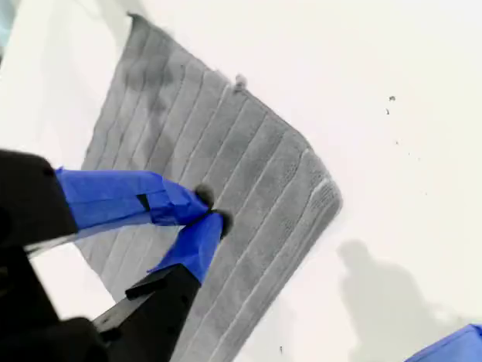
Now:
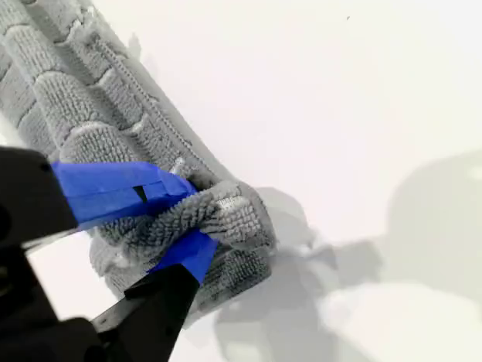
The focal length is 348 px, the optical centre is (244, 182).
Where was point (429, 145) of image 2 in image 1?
[367, 233]
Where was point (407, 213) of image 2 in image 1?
[362, 273]
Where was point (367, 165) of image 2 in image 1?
[338, 244]
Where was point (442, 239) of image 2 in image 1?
[382, 289]
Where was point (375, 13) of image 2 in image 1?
[334, 165]
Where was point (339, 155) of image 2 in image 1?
[323, 238]
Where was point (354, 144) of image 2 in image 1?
[331, 232]
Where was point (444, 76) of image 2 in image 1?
[369, 196]
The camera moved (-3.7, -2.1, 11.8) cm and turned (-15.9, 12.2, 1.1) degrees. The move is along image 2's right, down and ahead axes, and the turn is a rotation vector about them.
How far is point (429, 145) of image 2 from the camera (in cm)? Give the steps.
Same point in image 1: (367, 233)
Lens distortion: small
Without the rotation = (367, 233) rotated by (15.9, -12.2, -1.1) degrees = (288, 134)
Shift in x = 288 - 429 = -141 px
Pixels from centre = 288 - 244 = 44 px
Depth = (focal length × move right - pixels from centre × move ahead) / shift = (348 × (-3.7) - 44 × 11.8) / (-141) = (-1287.6 - 519.2) / (-141) = -1806.8 / (-141) = 12.8 cm
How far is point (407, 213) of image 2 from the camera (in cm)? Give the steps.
Same point in image 1: (362, 273)
Lens distortion: small
Without the rotation = (362, 273) rotated by (15.9, -12.2, -1.1) degrees = (282, 171)
Shift in x = 282 - 407 = -125 px
Pixels from centre = 282 - 244 = 38 px
Depth = (focal length × move right - pixels from centre × move ahead) / shift = (348 × (-3.7) - 38 × 11.8) / (-125) = (-1287.6 - 448.4) / (-125) = -1736 / (-125) = 13.9 cm
